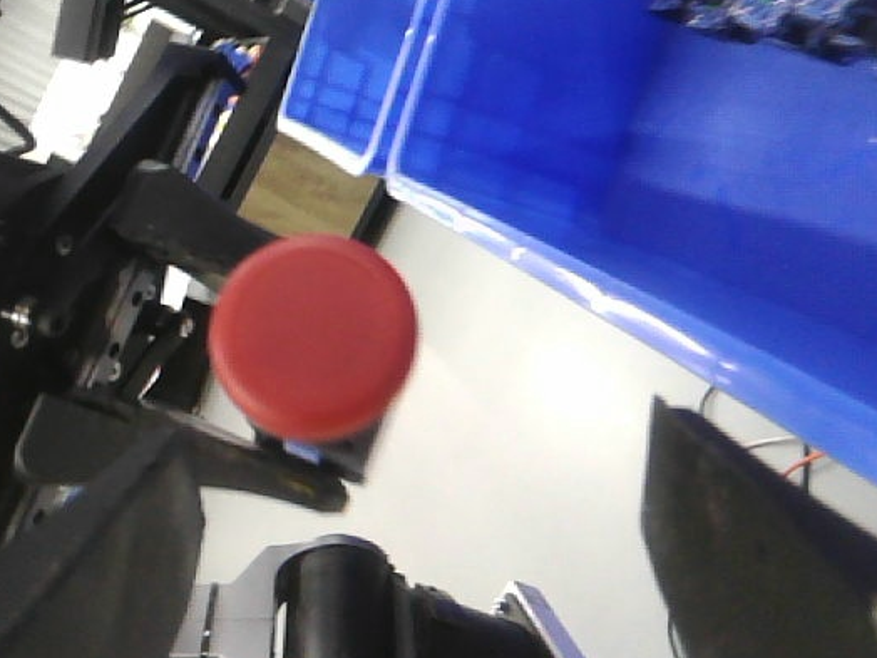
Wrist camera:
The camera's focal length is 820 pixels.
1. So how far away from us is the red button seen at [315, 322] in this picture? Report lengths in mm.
approximately 149 mm
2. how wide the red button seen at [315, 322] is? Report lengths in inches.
approximately 1.5 in
